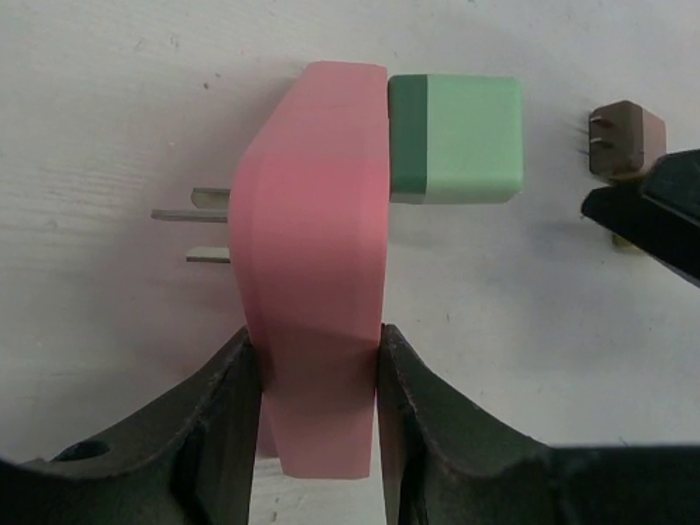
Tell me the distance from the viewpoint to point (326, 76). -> 17.0 centimeters
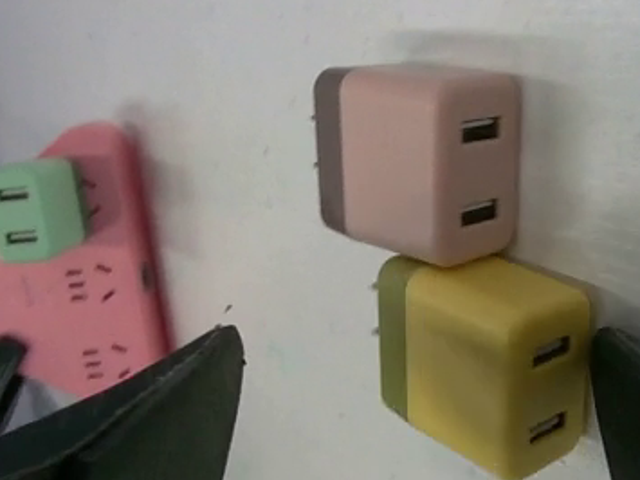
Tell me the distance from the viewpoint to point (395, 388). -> 16.8 centimeters
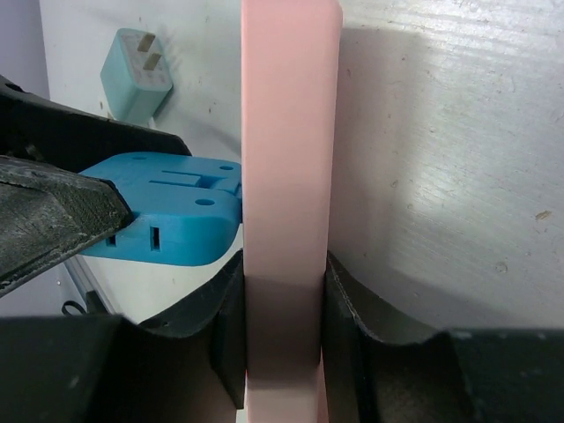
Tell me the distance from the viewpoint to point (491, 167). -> 9.8 centimeters
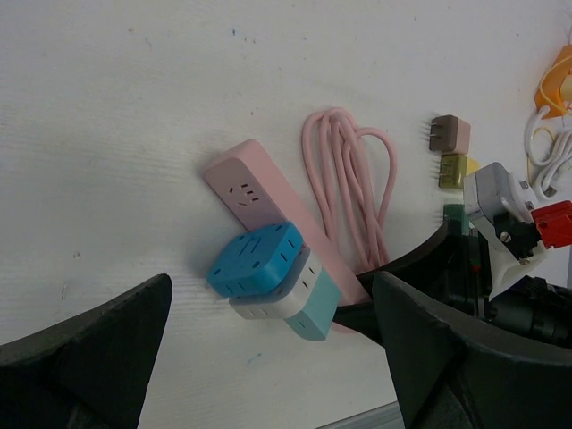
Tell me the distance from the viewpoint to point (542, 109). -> 55.3 centimeters
